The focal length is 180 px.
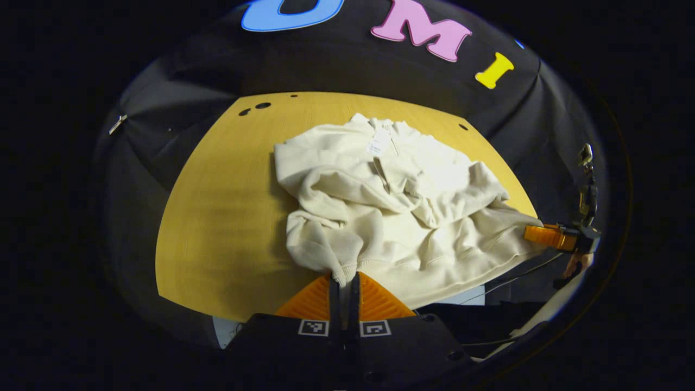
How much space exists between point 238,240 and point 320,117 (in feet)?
1.34

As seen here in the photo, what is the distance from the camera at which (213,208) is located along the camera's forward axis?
0.24 metres

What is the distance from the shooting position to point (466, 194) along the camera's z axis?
0.964 feet

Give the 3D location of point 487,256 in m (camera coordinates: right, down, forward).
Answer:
(0.240, 0.110, 0.207)

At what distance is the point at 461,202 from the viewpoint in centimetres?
27.8

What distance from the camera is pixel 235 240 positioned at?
22.1 centimetres

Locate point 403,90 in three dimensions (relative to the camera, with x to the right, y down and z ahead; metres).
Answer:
(0.227, -0.492, 0.541)

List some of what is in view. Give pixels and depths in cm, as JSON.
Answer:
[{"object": "yellow wooden table", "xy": [223, 207], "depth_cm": 24.9}, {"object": "cream sweatshirt", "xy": [396, 217], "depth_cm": 25.7}]

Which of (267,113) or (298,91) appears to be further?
(298,91)

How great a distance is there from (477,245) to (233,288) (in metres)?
0.40

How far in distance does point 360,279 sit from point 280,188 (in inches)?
9.06

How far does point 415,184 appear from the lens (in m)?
0.27

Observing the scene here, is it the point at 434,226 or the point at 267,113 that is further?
the point at 267,113

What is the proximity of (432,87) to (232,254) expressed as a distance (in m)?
0.84

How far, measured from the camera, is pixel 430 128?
1.664ft

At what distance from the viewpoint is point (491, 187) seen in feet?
0.91

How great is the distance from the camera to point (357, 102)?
0.53 metres

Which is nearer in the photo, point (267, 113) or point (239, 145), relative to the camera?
point (239, 145)
